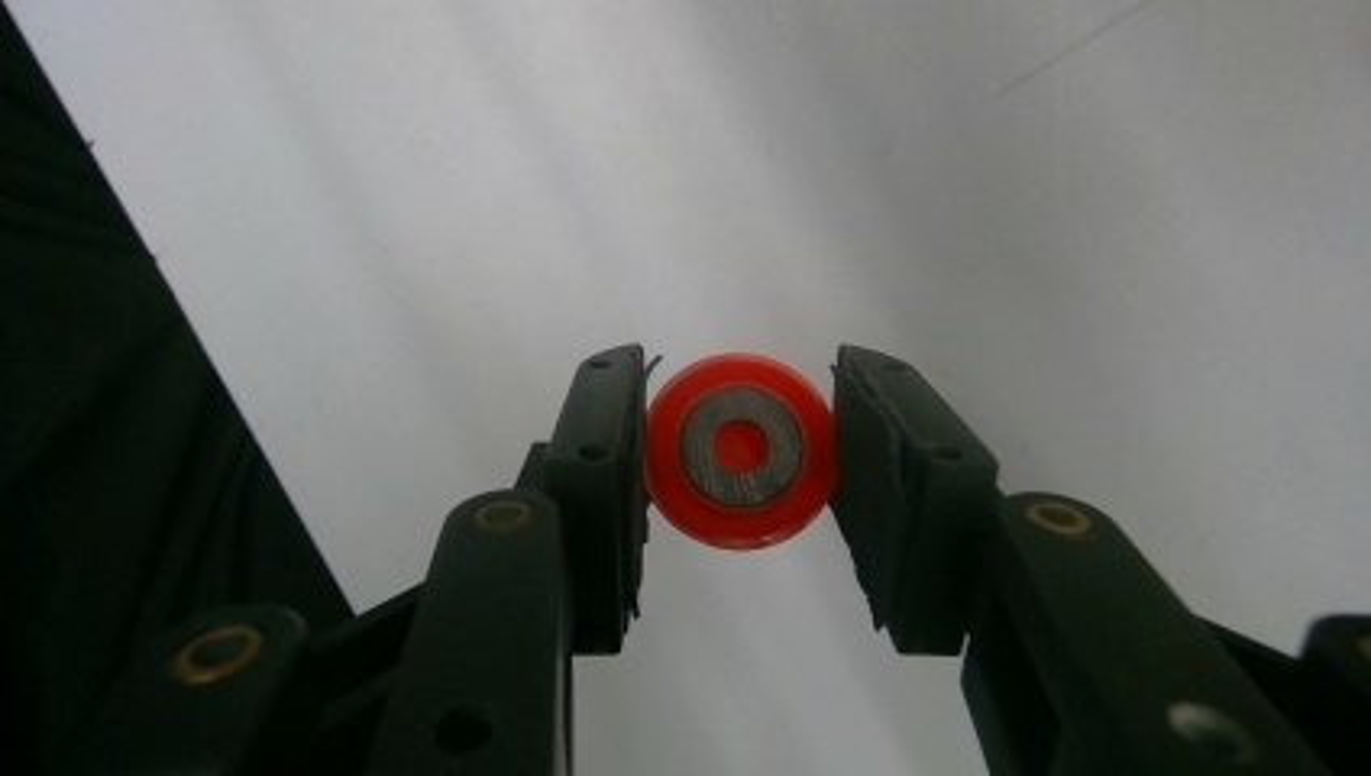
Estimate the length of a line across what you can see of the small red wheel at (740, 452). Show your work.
True size ≈ 2.5 cm
Edges: (740, 357), (740, 548)
Size in pixels = 548 - 357 = 191 px
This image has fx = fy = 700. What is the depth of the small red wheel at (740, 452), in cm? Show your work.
Distance from the camera = focal length × true size / size in pixels = 700 × 2.5 / 191 = 9.2 cm
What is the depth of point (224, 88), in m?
0.187
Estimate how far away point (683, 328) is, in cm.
17.6
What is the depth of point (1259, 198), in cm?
16.0
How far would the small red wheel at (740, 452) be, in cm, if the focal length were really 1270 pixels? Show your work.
Distance from the camera = focal length × true size / size in pixels = 1270 × 2.5 / 191 = 16.6 cm
